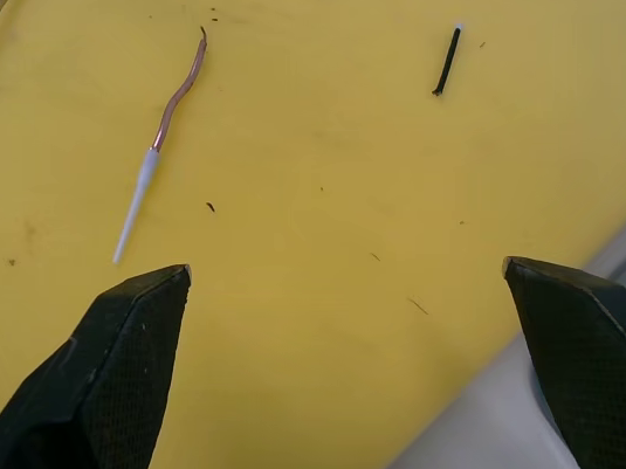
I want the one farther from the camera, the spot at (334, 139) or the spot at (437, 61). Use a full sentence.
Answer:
For the spot at (334, 139) versus the spot at (437, 61), the deeper object is the spot at (437, 61).
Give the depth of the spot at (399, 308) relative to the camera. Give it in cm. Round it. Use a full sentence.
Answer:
From the lens, the spot at (399, 308) is about 17 cm away.
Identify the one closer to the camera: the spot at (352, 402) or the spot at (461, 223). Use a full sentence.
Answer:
Of the spot at (352, 402) and the spot at (461, 223), the camera is closer to the spot at (352, 402).
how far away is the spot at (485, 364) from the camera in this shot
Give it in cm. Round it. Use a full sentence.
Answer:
The range from the camera to the spot at (485, 364) is 17 cm.
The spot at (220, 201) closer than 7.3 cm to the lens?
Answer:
no
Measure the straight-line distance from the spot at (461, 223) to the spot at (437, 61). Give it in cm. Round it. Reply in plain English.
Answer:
Straight-line distance, the spot at (461, 223) to the spot at (437, 61): 9 cm.
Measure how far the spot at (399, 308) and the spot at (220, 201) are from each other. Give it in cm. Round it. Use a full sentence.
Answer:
As the crow flies, the spot at (399, 308) to the spot at (220, 201) is 8 cm.
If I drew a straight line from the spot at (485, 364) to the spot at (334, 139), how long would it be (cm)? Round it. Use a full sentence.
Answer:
The 3D distance between the spot at (485, 364) and the spot at (334, 139) comes to 11 cm.
